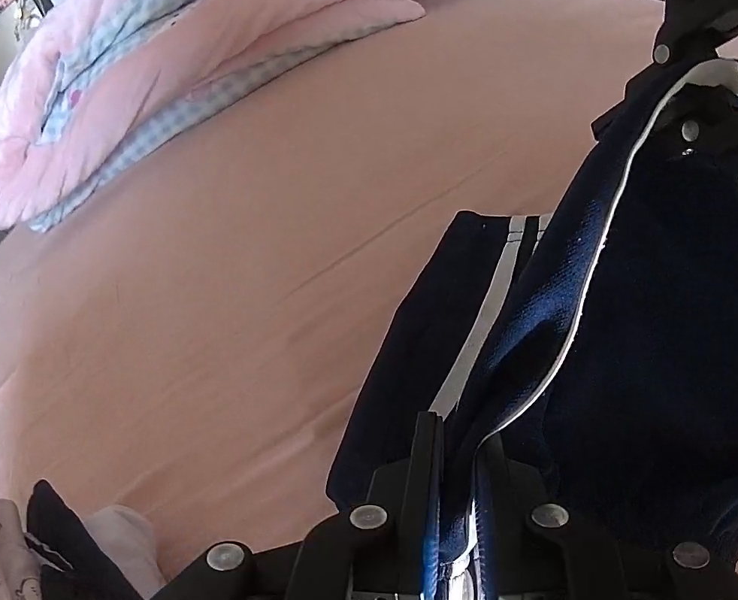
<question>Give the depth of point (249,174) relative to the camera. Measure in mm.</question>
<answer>492</answer>
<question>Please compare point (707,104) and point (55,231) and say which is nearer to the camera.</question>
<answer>point (707,104)</answer>
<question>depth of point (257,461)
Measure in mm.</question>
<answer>248</answer>
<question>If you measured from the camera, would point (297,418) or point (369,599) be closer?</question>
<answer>point (369,599)</answer>
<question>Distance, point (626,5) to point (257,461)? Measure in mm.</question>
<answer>652</answer>
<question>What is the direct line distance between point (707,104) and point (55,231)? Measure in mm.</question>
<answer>992</answer>
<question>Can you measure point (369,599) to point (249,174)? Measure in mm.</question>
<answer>483</answer>
